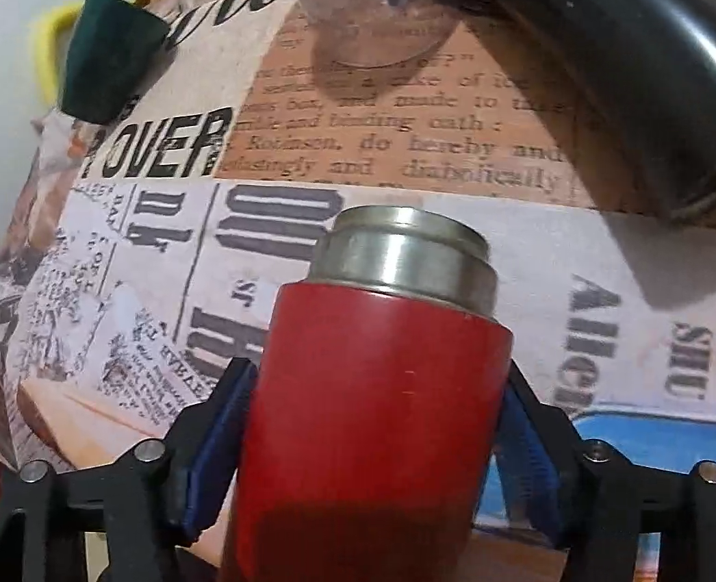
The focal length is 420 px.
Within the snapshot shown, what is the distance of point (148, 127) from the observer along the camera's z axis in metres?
0.23

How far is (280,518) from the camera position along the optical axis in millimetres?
80

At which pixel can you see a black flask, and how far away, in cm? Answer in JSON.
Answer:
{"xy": [607, 15], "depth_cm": 8.2}

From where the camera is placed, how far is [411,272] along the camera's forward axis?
0.282ft

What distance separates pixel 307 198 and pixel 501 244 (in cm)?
7.8

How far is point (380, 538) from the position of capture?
2.99 inches

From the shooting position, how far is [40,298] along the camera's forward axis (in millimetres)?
235

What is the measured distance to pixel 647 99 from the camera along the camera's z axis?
0.08m

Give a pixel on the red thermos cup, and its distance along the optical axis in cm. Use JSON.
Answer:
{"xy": [374, 424], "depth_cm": 7.8}

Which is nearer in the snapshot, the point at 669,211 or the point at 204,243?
the point at 669,211

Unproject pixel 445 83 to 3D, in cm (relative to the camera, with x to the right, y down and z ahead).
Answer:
(3.5, -8.3, 15.4)

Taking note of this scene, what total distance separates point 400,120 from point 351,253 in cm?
9.1

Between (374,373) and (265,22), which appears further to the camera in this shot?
(265,22)

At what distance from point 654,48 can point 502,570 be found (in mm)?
153

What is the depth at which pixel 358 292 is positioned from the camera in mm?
83

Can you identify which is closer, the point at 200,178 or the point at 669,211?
the point at 669,211

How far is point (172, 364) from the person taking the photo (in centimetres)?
17.0

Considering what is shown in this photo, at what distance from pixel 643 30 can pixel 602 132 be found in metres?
0.05

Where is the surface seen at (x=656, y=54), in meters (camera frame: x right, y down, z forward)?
(0.074, -0.058, 0.073)
